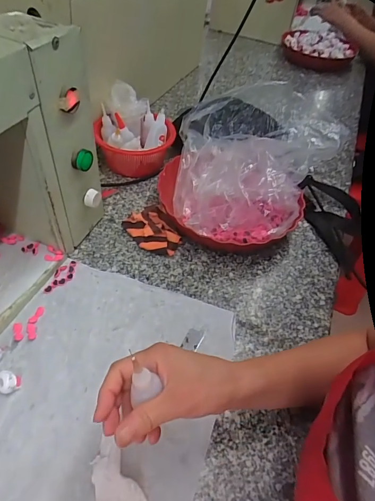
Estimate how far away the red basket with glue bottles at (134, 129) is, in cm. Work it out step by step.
Edges: (147, 99), (113, 172)
Real size: about 15.1 cm
Size in the image = sqrt((147 - 113)^2 + (172 - 99)^2) = 81 px
Focal length: about 350 px
Depth = focal length * real size / size in the image = 350 * 15.1 / 81 = 65.2 cm
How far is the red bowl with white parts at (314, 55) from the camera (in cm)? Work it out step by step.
Edges: (281, 39), (355, 56)
Real size: about 25.2 cm
Size in the image = sqrt((355 - 281)^2 + (56 - 39)^2) = 76 px
Depth = focal length * real size / size in the image = 350 * 25.2 / 76 = 116.1 cm
